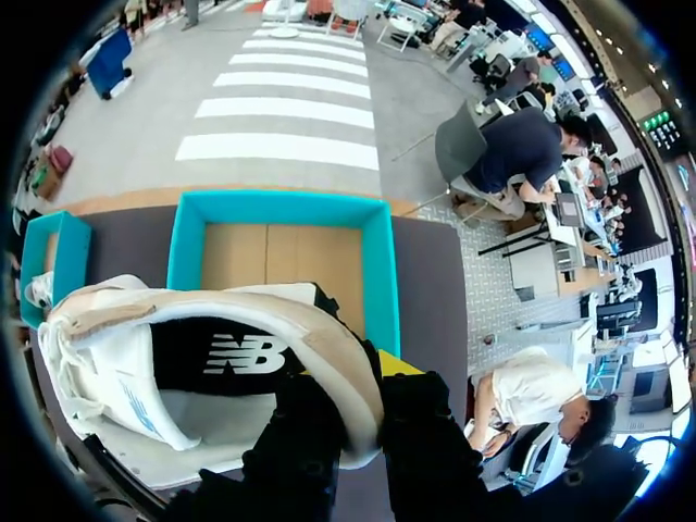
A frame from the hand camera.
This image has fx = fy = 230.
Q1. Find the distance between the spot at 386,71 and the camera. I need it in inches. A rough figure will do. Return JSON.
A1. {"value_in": 76}

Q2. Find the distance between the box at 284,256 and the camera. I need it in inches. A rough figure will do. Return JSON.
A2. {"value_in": 18}

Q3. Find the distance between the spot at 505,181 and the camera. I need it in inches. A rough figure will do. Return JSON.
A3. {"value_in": 42}

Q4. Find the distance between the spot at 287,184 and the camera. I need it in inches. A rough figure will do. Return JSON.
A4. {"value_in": 51}

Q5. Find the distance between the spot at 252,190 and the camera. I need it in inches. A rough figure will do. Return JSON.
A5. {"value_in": 13}

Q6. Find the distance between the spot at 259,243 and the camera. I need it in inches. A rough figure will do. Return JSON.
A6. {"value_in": 17}

